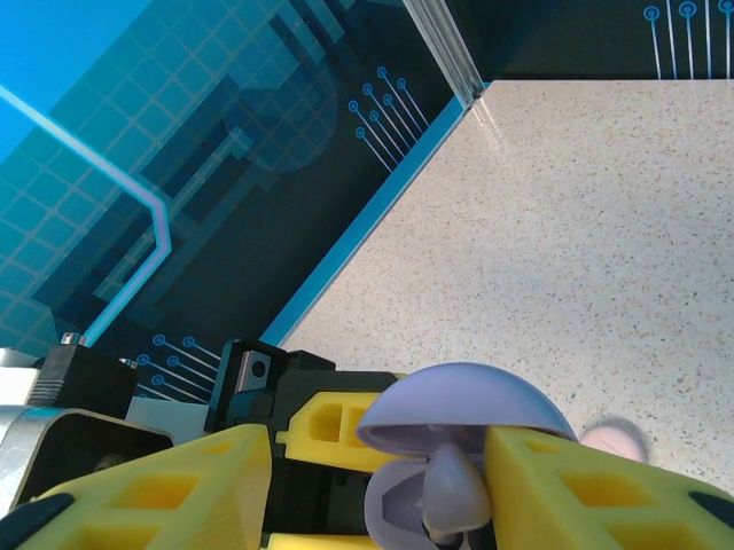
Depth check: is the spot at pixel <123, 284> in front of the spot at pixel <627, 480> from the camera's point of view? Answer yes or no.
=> No.
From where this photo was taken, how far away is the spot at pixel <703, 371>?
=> About 36.6 cm.
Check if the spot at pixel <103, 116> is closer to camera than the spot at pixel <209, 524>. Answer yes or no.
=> No.
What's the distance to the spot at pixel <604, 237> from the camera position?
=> About 48.3 cm.
